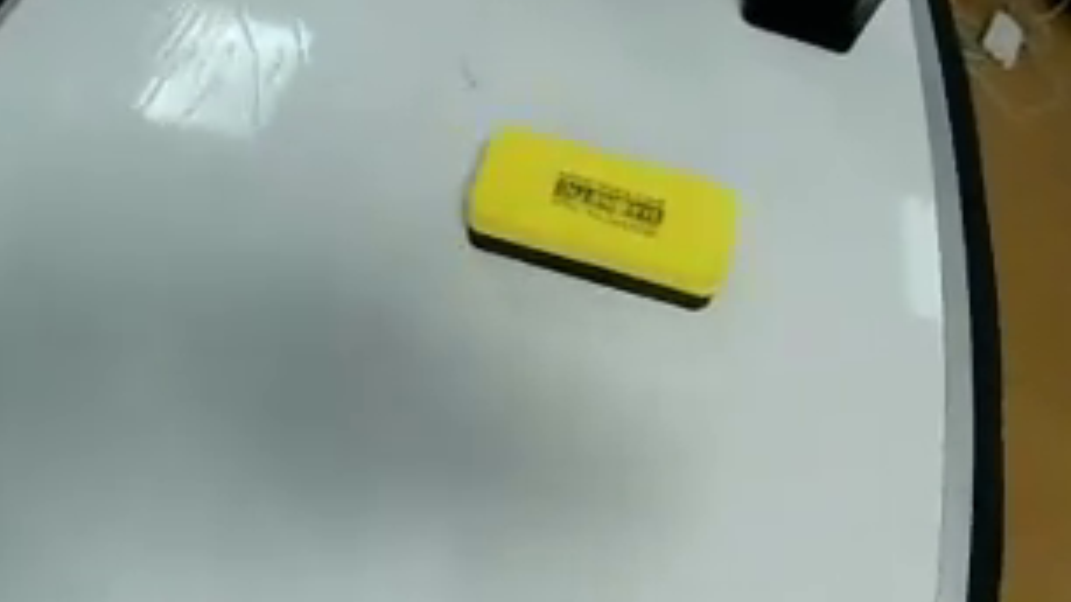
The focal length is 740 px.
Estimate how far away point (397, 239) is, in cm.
30.5
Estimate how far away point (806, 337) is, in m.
0.32
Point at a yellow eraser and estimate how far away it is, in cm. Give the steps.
Position in the image: (642, 229)
Endpoints: (475, 182), (728, 251)
Size in the image = √((728 - 475)² + (251 - 182)²) = 262 px
Actual size ≈ 10.7 cm
Distance = focal length · actual size / size in the image = 740 · 10.7 / 262 = 30.2 cm
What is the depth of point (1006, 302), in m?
1.38
